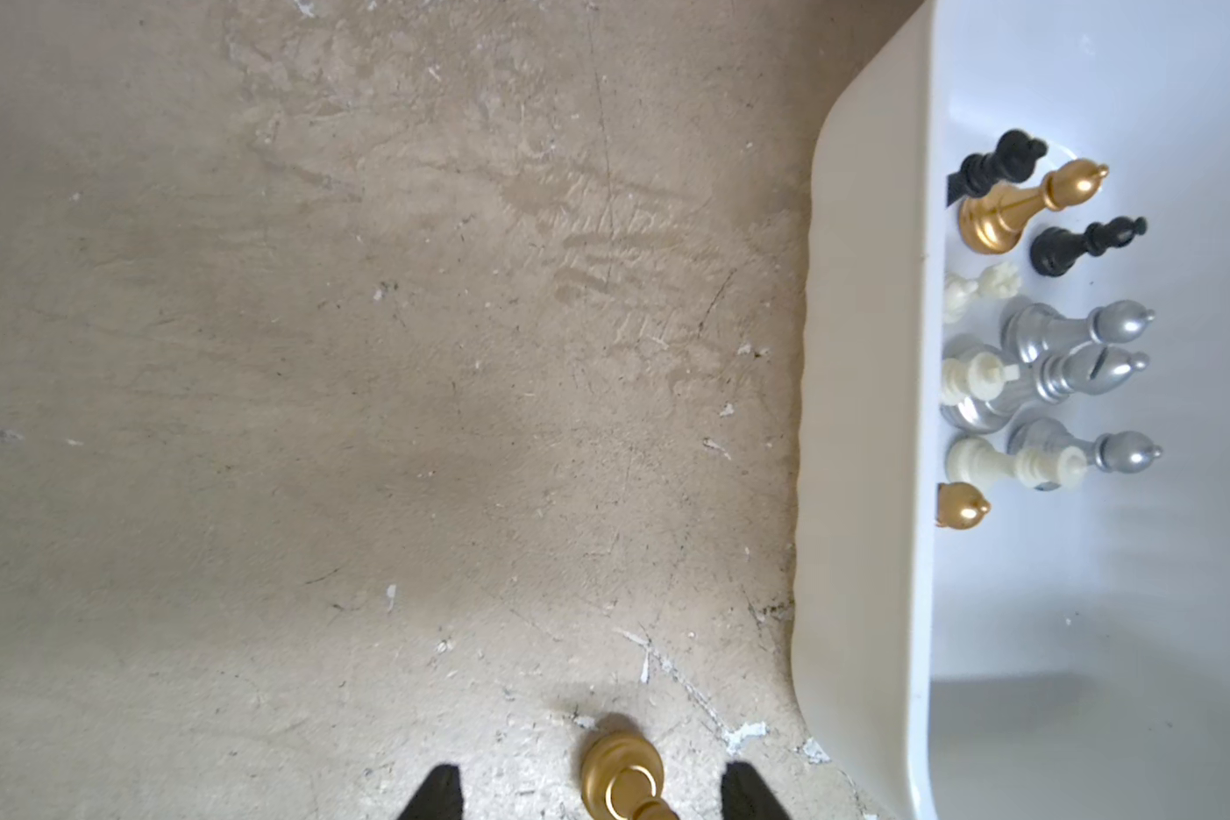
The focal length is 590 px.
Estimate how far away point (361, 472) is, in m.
0.161
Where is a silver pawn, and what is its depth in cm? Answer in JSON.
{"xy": [1040, 333], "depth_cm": 21.4}
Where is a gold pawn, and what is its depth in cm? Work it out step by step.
Location: (619, 765)
Edges: (591, 816), (662, 792)
Apparent span = √((662 - 591)² + (816 - 792)²) = 75 px
Real span ≈ 2.1 cm
Distance = focal length × real span / apparent span = 590 × 2.1 / 75 = 16.5 cm
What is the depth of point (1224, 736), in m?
0.194
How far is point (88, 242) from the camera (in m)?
0.144
